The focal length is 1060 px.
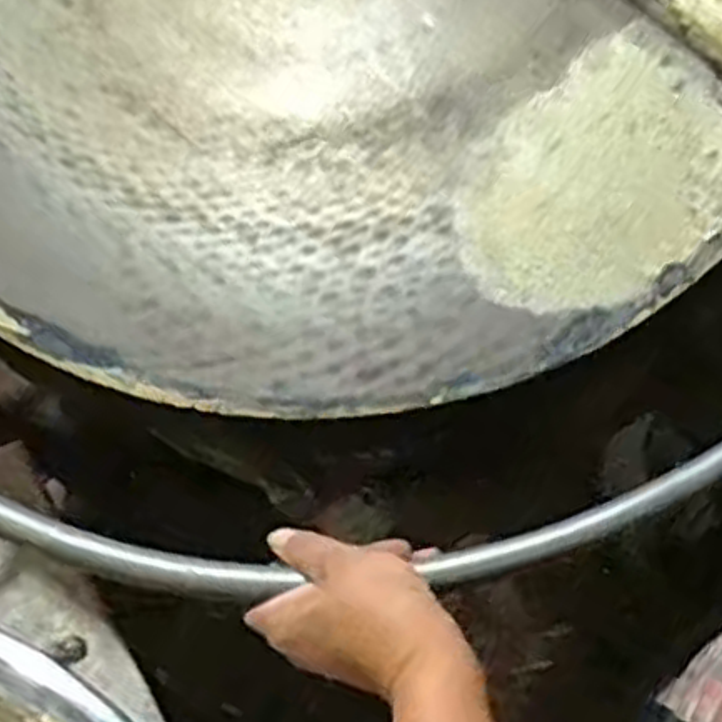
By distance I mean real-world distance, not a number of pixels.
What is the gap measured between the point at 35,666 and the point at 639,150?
0.43 metres

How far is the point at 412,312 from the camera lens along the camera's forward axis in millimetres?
578

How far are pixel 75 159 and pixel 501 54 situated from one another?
0.26 m

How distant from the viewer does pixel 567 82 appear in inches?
23.78

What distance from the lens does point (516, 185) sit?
594 mm

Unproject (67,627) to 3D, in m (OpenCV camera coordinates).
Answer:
(-0.197, 0.181, 0.752)

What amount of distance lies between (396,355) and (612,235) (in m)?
0.14

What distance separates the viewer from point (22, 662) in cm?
57.9

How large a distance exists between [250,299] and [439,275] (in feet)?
0.34

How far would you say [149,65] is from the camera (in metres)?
0.64

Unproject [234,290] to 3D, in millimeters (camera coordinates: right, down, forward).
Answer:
(-68, -39, 593)

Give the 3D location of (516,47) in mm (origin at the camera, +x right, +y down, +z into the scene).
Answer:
(94, -188, 622)

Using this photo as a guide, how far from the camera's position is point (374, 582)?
0.52 meters

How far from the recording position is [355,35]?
636mm

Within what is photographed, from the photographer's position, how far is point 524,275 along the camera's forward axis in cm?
57.9

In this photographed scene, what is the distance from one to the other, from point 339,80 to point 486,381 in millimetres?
203

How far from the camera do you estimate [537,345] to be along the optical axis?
566 millimetres
